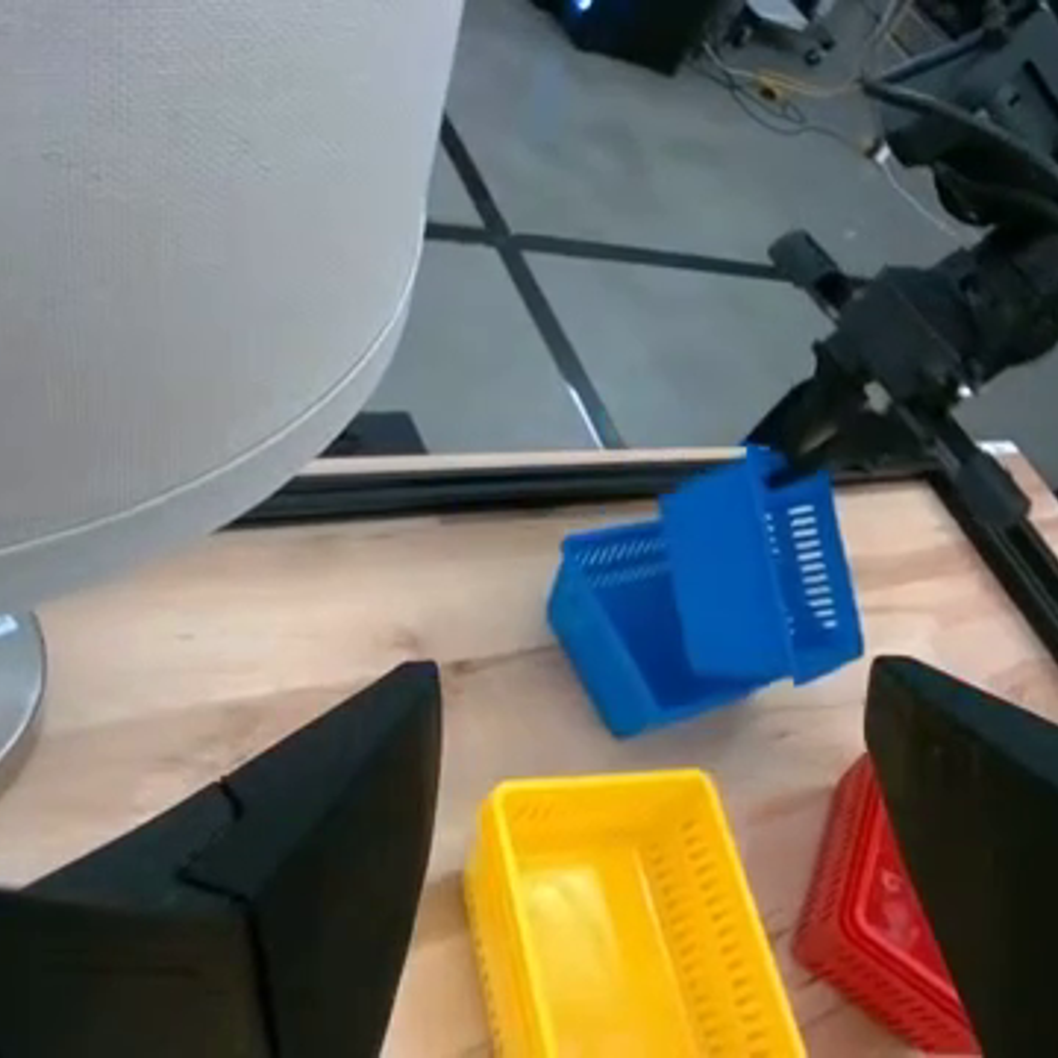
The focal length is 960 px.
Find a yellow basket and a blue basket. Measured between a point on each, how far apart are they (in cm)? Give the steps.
Yellow basket: at (627, 959), depth ≈ 43.9 cm
Blue basket: at (612, 615), depth ≈ 53.0 cm
Offset in the image plane ≈ 15.2 cm
Depth offset = 53.0 - 43.9 = 9.1 cm
Total distance = sqrt(offset in the image plane^2 + depth offset^2) = sqrt(15.2^2 + 9.1^2) = 17.7 cm
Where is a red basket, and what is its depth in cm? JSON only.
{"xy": [868, 953], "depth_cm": 44.7}
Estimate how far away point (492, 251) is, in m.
2.42
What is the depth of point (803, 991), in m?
0.48
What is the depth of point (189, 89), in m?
0.12
